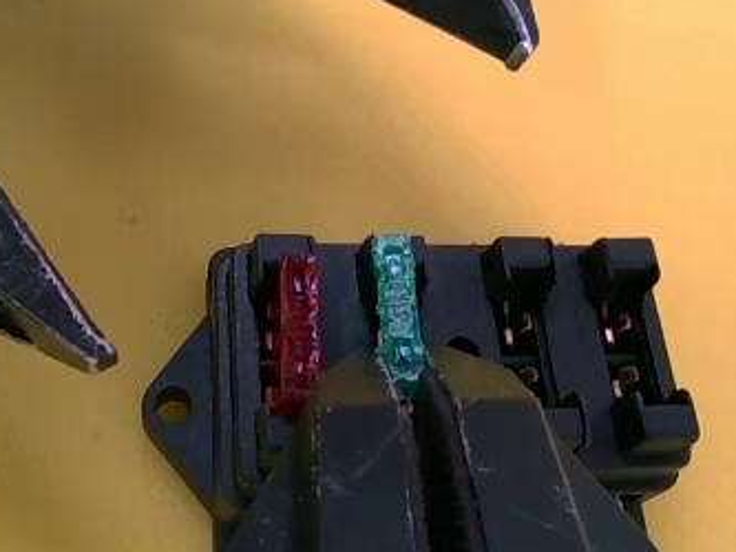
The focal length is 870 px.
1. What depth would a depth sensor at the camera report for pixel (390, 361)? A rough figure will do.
0.10 m.
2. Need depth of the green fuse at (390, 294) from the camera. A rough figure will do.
0.12 m.
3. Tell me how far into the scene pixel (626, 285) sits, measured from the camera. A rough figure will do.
0.14 m.
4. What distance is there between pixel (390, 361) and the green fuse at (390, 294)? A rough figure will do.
0.02 m.
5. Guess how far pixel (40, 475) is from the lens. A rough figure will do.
0.13 m.
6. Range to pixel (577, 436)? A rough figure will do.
0.13 m.
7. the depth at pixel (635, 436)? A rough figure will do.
0.13 m.
